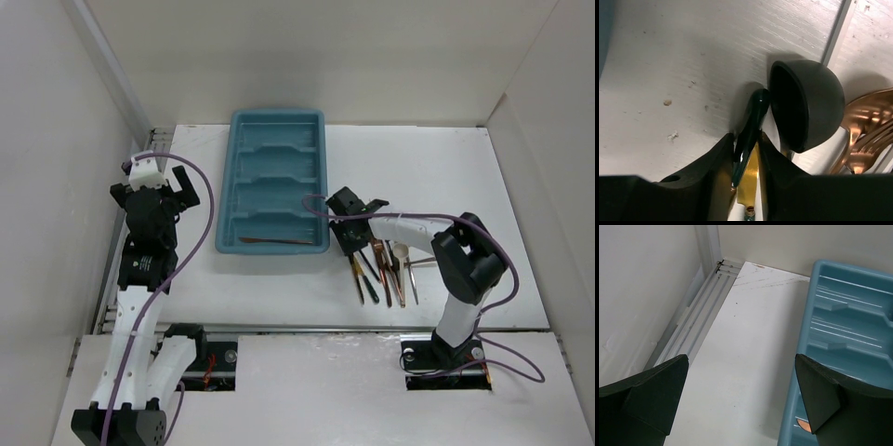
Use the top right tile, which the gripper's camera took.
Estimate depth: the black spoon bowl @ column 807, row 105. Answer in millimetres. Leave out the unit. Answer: 94
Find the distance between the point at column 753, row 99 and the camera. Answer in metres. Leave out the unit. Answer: 0.131
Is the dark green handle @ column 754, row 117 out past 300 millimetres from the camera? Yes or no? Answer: no
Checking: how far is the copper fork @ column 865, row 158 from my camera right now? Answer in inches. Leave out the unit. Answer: 6.0
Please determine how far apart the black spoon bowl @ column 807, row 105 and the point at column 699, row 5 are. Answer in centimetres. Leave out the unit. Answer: 7.3
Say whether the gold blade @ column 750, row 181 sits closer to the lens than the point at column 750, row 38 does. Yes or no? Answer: no
